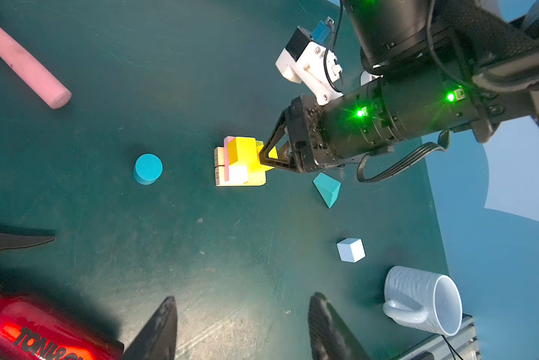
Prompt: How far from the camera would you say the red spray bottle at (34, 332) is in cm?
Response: 20.1cm

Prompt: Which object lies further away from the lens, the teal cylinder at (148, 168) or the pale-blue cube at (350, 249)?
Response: the pale-blue cube

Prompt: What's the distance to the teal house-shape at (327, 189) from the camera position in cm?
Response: 42.6cm

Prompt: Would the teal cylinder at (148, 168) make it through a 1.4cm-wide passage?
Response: no

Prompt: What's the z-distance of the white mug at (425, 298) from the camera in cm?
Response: 40.7cm

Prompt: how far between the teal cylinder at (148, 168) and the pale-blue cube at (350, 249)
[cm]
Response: 35.0cm

